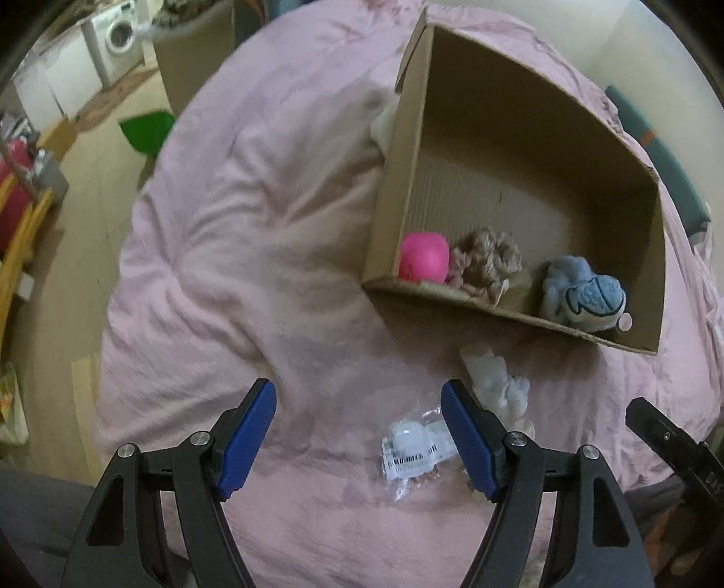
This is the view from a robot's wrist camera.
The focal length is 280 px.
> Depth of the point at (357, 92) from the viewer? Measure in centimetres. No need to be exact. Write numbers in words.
Twenty-seven centimetres
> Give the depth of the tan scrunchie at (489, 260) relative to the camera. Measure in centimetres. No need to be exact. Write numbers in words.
Twenty centimetres
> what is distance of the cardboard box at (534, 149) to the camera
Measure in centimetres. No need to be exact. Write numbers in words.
Twenty-one centimetres
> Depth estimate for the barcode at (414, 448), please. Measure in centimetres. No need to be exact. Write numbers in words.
Sixteen centimetres
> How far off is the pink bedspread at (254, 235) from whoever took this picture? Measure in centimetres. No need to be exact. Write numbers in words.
Nineteen centimetres
